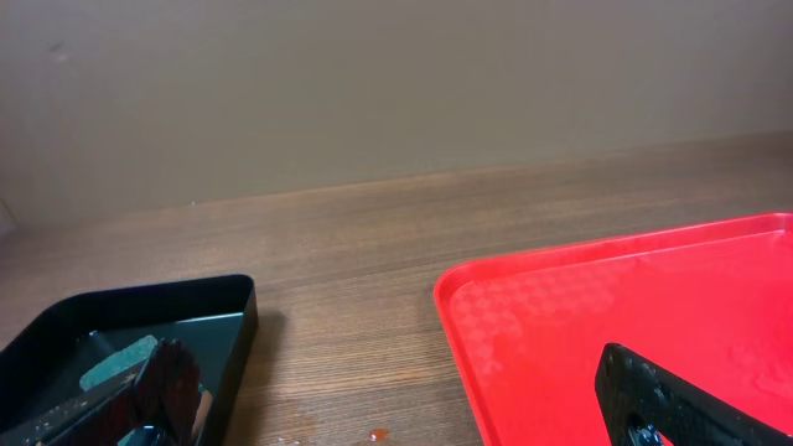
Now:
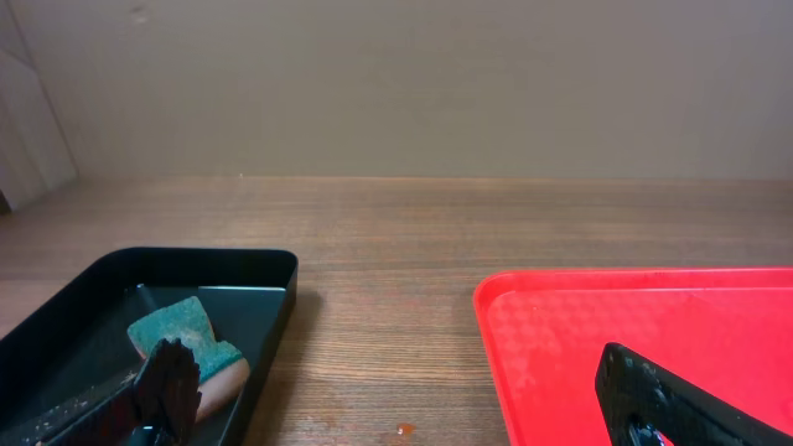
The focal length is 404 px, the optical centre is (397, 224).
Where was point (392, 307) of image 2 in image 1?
[356, 315]
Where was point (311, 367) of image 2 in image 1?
[279, 388]
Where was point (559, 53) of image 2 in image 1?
[490, 44]
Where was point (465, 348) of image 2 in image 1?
[431, 345]
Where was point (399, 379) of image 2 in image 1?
[368, 386]
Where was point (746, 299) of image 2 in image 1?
[689, 255]
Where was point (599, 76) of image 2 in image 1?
[531, 61]
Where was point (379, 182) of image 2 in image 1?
[334, 192]
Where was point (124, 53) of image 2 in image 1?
[48, 94]
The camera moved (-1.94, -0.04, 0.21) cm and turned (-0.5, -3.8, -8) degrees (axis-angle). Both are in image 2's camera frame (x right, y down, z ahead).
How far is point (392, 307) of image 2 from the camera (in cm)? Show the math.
In image 1: (356, 315)
Lens distortion: small
Without the rotation = (356, 315) rotated by (0.5, 3.8, 8) degrees = (371, 306)
Shift in x = 371 − 392 = -21 px
Pixels from centre = 371 − 397 = -26 px
Depth = (focal length × move right − pixels from centre × move ahead) / shift = (404 × (-1.94) − (-26) × 0.21) / (-21) = (-783.76 − (-5.46)) / (-21) = -778.3 / (-21) = 37.1 cm
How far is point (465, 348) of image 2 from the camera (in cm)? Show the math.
In image 1: (431, 345)
Lens distortion: small
Without the rotation = (431, 345) rotated by (0.5, 3.8, 8) degrees = (441, 347)
Shift in x = 441 − 465 = -24 px
Pixels from centre = 441 − 397 = 44 px
Depth = (focal length × move right − pixels from centre × move ahead) / shift = (404 × (-1.94) − 44 × 0.21) / (-24) = (-783.76 − 9.24) / (-24) = -793 / (-24) = 33.0 cm
